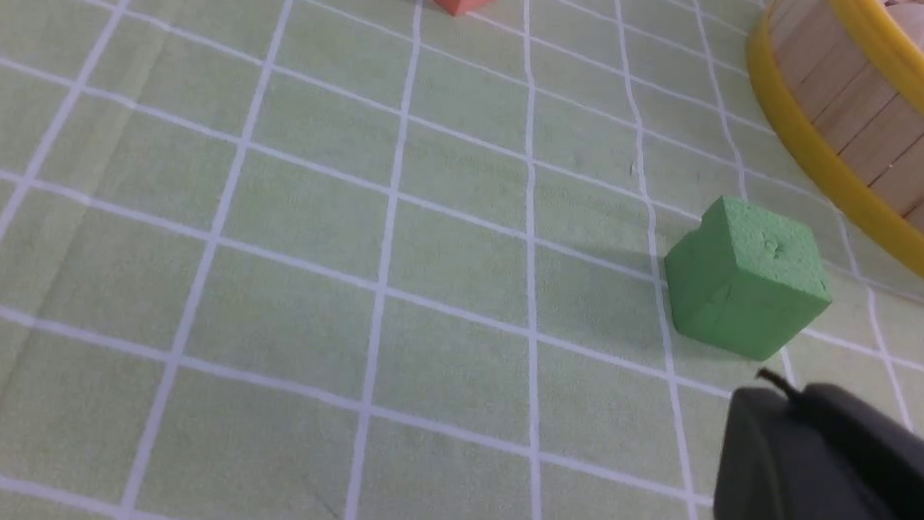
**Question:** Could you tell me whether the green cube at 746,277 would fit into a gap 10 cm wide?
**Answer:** Yes

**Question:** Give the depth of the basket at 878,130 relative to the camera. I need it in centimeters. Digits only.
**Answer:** 36.4

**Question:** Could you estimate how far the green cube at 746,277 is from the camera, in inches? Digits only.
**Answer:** 10.6

